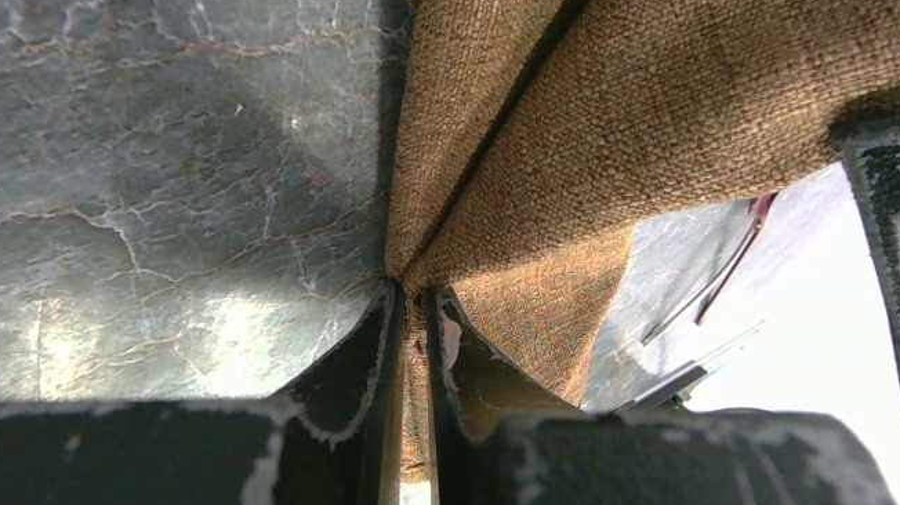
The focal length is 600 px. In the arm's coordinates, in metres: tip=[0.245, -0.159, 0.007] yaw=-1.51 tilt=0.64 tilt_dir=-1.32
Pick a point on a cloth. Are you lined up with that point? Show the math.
Cloth: at (787, 13)
Where the gripper would land if it went straight down: (404, 279)
Offset right in the image ≈ 0.037 m
Offset up in the image ≈ 0.078 m
Image right, in the arm's axes = (cos(yaw), sin(yaw)) = (cos(-1.51), sin(-1.51)) = (0.061, -0.998)
Image up, in the arm's axes = (-sin(yaw), cos(yaw)) = (0.998, 0.061)
Move = offset right × image right + offset up × image up = 0.037 × (0.061, -0.998) + 0.078 × (0.998, 0.061) = (0.080, -0.032) m
Goal = tip + move = (0.245, -0.159) + (0.080, -0.032) = (0.325, -0.191) m
Length of the move = √(0.080² + (-0.032)²) = 0.086 m
Lined up (within 0.02 m)? 0.086 ≥ 0.02, so no
